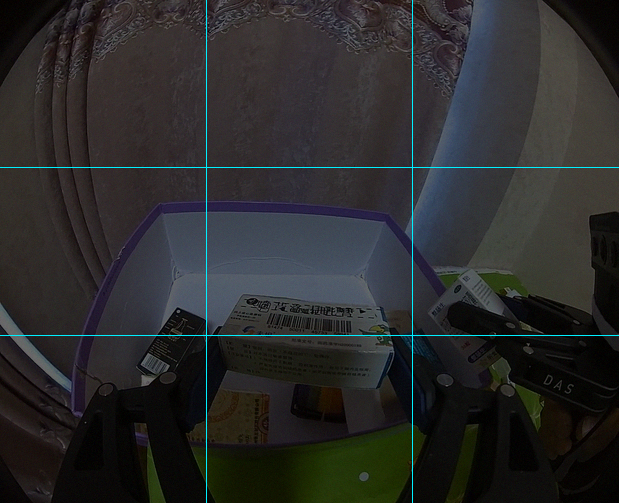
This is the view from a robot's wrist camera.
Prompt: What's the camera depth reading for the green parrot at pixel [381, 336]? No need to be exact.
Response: 9 cm

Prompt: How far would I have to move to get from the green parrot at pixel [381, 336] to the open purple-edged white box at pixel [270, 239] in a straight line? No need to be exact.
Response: 21 cm

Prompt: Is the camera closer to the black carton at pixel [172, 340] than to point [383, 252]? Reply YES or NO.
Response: YES

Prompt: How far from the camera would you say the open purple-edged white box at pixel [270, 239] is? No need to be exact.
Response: 28 cm

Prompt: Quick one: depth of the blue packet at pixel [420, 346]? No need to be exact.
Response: 20 cm

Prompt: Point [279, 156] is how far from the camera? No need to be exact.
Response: 45 cm

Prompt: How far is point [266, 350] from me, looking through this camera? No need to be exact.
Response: 9 cm

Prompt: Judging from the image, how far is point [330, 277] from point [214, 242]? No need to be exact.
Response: 16 cm

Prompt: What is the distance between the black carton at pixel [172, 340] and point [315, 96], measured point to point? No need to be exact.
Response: 45 cm

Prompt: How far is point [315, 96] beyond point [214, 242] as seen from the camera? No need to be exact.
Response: 10 cm

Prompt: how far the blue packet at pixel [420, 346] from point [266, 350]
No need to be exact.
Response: 17 cm

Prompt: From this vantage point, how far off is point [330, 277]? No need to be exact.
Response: 33 cm

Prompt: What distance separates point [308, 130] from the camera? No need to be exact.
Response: 42 cm

